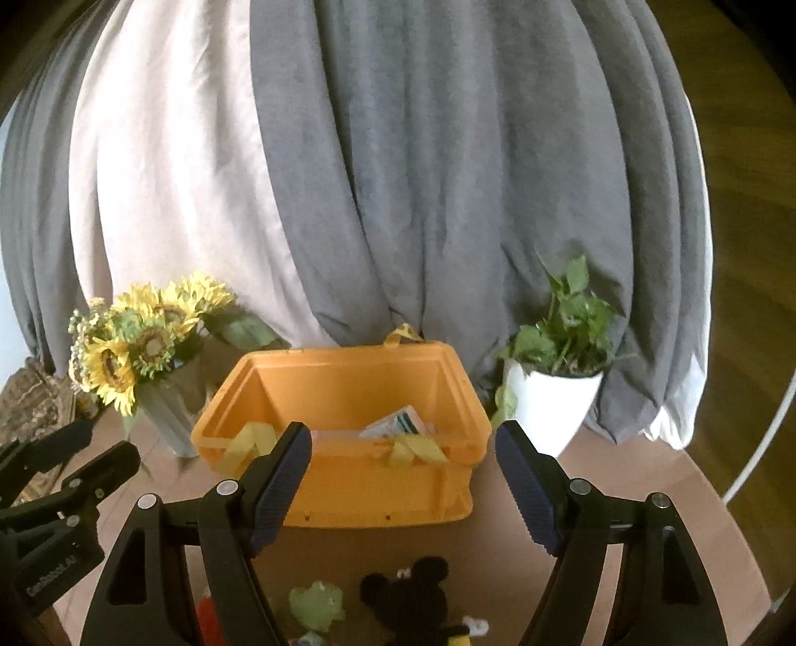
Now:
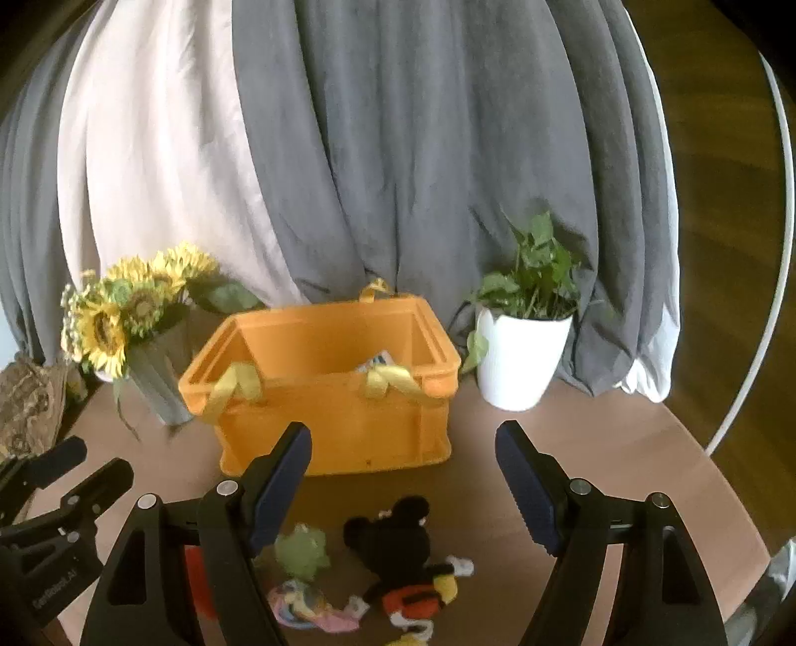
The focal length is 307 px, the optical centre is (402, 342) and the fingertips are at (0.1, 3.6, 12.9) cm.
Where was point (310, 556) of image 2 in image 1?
[326, 611]
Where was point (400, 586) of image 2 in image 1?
[415, 644]
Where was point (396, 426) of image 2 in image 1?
[418, 487]
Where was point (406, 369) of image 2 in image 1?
[433, 439]
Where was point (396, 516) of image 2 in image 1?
[415, 577]
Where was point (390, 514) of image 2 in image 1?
[408, 574]
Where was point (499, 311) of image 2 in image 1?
[531, 366]
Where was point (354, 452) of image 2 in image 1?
[374, 506]
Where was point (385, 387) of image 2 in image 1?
[410, 459]
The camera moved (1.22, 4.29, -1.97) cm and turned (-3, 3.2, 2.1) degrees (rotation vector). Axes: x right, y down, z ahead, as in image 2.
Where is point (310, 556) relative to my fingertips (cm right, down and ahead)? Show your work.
In image 1: (326, 611)
Lens distortion: too large to triangulate
Depth ≈ 21.5 cm
Right of the camera ≈ -8.2 cm
Down from the camera ≈ 19.0 cm
From the fingertips = (right, down, depth) − fingertips = (-8.2, 19.0, 21.5) − (0.1, 3.6, 12.9) = (-8.3, 15.4, 8.6) cm
Is that point where the fingertips would close? no
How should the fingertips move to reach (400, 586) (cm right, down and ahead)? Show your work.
In image 1: (415, 644)
Lens distortion: too large to triangulate
Depth ≈ 18.3 cm
Right of the camera ≈ -0.1 cm
Down from the camera ≈ 19.0 cm
From the fingertips = (right, down, depth) − fingertips = (-0.1, 19.0, 18.3) − (0.1, 3.6, 12.9) = (-0.2, 15.4, 5.4) cm
Is that point where the fingertips would close? no
